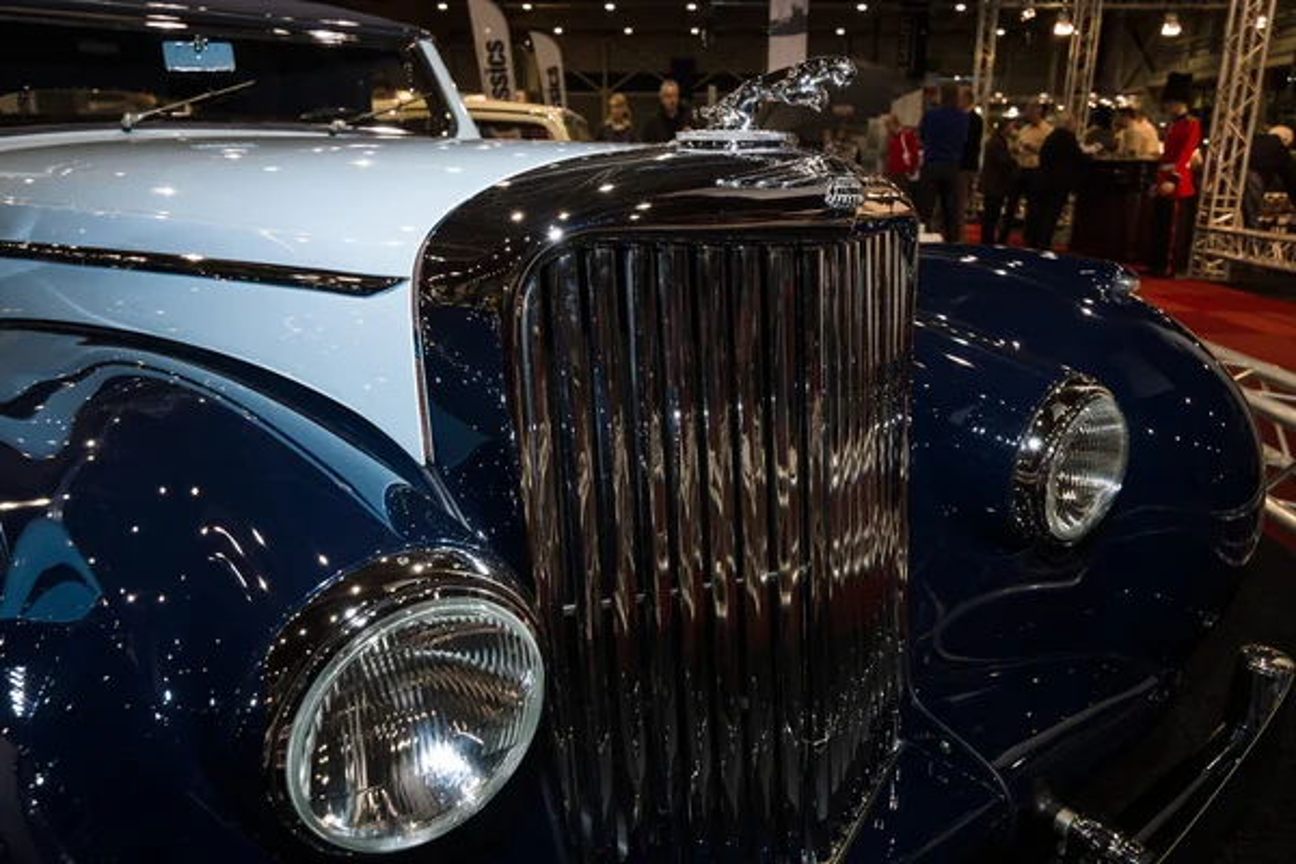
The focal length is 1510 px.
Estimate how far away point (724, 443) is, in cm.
128.3
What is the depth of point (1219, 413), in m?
1.688
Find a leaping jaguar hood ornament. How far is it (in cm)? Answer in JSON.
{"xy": [763, 91], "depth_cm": 152.1}
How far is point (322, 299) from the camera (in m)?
1.316
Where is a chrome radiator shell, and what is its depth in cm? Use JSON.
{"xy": [696, 480], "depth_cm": 127.5}
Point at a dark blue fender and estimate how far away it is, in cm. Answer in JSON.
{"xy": [1100, 592], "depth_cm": 162.4}
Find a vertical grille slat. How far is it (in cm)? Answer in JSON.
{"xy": [757, 536], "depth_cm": 131.9}
